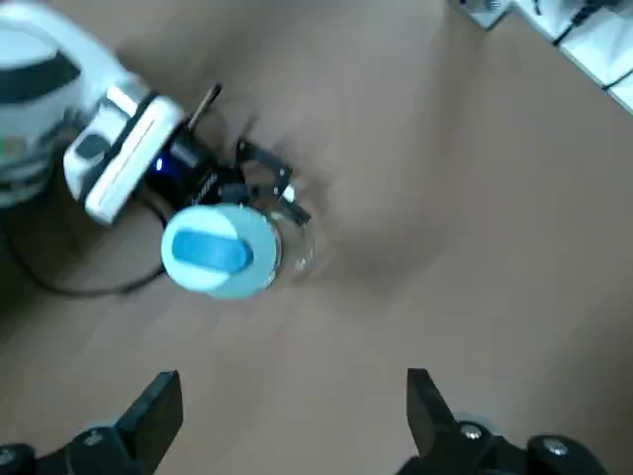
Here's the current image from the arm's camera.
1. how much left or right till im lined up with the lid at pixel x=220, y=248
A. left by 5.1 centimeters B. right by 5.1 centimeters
A
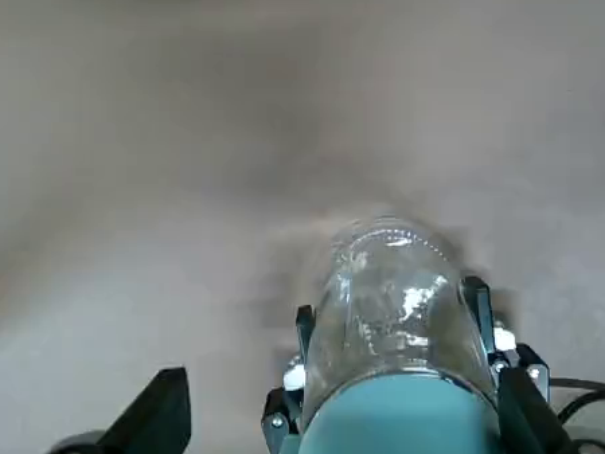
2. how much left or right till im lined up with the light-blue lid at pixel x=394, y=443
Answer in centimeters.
right by 1.4 centimeters
